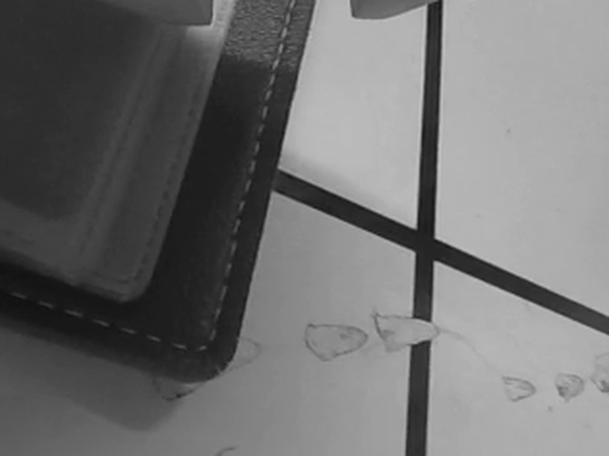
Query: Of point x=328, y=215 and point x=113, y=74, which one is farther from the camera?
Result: Point x=328, y=215.
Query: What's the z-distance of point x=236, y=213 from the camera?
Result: 9.4cm.
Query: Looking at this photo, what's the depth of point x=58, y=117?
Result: 8.4cm.
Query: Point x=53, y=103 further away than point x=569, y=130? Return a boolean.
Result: False
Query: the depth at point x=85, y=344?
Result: 8.2cm.
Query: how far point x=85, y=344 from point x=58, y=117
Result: 2.5cm.
